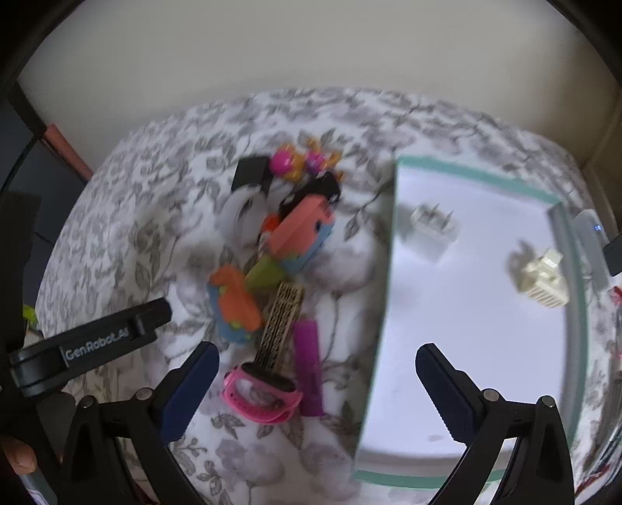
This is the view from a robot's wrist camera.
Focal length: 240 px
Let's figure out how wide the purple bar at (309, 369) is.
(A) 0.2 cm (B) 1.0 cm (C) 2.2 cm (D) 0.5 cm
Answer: C
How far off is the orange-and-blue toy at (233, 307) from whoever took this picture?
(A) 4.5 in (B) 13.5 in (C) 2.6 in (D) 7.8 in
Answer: D
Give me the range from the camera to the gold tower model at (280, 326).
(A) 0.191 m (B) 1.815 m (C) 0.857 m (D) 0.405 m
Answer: A
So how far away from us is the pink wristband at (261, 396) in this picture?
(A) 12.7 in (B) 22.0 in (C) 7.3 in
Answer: C
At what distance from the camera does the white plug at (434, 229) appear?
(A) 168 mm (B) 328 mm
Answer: A
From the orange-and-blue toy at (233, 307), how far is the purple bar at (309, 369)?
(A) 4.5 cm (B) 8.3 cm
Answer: B
